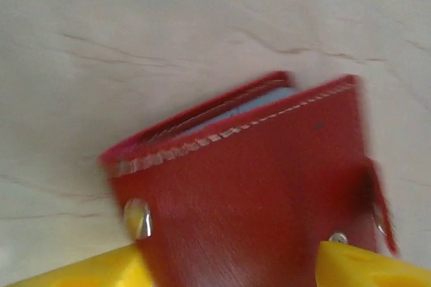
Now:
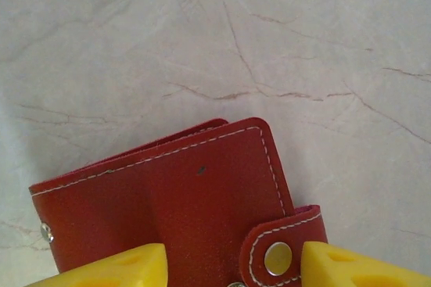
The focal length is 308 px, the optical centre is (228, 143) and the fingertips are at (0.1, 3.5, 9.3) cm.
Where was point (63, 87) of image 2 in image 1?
[120, 18]
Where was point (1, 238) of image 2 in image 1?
[31, 205]
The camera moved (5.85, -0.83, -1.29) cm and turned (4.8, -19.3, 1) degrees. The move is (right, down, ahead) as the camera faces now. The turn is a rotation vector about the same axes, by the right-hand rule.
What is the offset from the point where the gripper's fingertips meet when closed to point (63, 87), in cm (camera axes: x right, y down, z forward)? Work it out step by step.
Same point in image 1: (120, 18)
Lens distortion: small
With the camera's turn undone = (120, 18) rotated by (-4.8, 19.3, -1) degrees = (228, 54)
Shift in x = 228 - 63 = 165 px
Pixels from centre = 228 - 228 = 0 px
Depth = (focal length × move right - pixels from centre × move ahead) / shift = (308 × 5.85 - 0 × (-1.29)) / 165 = (1801.8 - 0) / 165 = 1801.8 / 165 = 10.9 cm
Right of the camera = (x - centre x) × depth / focal length = (63 - 228) × 10.9 / 308 = -5.8 cm
Down from the camera = (y - centre y) × depth / focal length = (87 - 143) × 10.9 / 308 = -2.0 cm
From the fingertips = (right, down, depth) - fingertips = (-5.8, -2.0, 10.9) - (0.1, 3.5, 9.3) = (-5.9, -5.5, 1.6) cm
Between the fingers? no
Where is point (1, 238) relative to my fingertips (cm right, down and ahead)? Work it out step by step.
Same point in image 1: (31, 205)
Lens distortion: small
With the camera's turn undone = (31, 205) rotated by (-4.8, 19.3, -1) degrees = (154, 224)
Shift in x = 154 - 1 = 153 px
Pixels from centre = 154 - 228 = -74 px
Depth = (focal length × move right - pixels from centre × move ahead) / shift = (308 × 5.85 - (-74) × (-1.29)) / 153 = (1801.8 - 95.46) / 153 = 1706.34 / 153 = 11.2 cm
Right of the camera = (x - centre x) × depth / focal length = (1 - 228) × 11.2 / 308 = -8.3 cm
Down from the camera = (y - centre y) × depth / focal length = (238 - 143) × 11.2 / 308 = 3.5 cm
From the fingertips = (right, down, depth) - fingertips = (-8.3, 3.5, 11.2) - (0.1, 3.5, 9.3) = (-8.4, 0.0, 1.9) cm
Between the fingers? no
